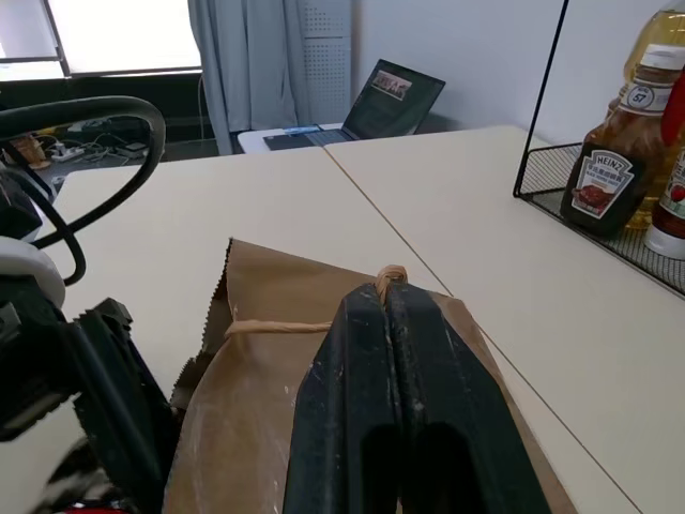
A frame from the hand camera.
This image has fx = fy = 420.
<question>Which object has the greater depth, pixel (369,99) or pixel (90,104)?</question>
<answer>pixel (369,99)</answer>
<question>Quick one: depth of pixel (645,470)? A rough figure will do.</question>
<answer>about 10 inches</answer>
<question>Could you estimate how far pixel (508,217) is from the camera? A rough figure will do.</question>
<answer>about 20 inches</answer>
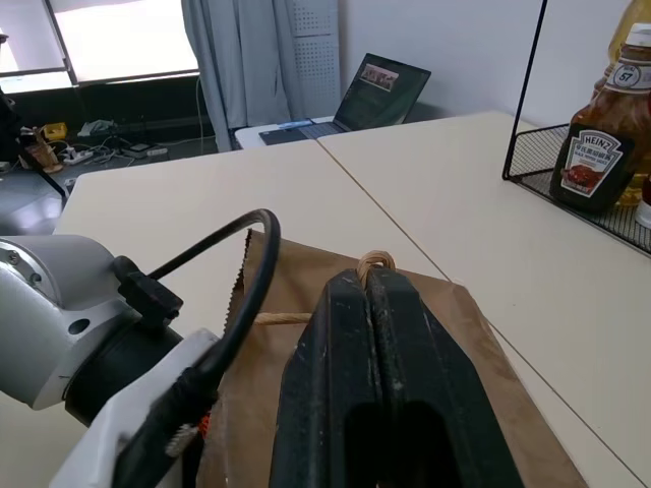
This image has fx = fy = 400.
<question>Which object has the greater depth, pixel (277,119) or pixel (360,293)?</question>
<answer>pixel (277,119)</answer>
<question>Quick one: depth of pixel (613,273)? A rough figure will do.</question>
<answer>about 15 inches</answer>
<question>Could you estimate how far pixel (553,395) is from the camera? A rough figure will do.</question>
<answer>about 11 inches</answer>
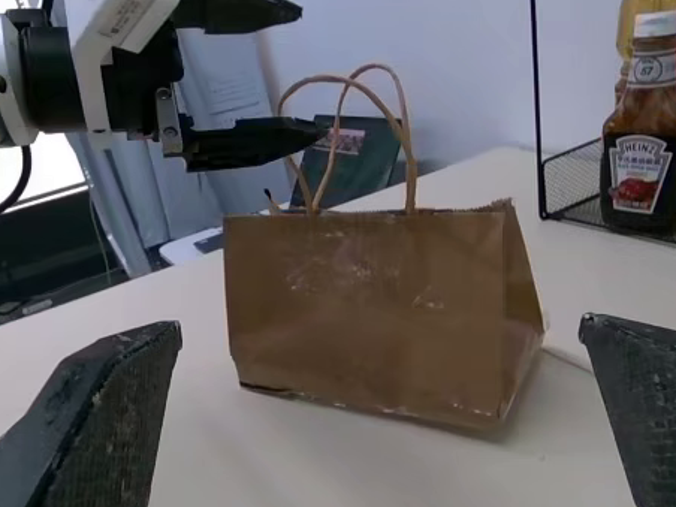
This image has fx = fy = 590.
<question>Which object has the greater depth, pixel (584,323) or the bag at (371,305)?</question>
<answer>the bag at (371,305)</answer>
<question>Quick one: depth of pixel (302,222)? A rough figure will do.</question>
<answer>about 15 inches</answer>
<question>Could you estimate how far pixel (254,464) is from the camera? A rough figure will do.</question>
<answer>about 14 inches</answer>
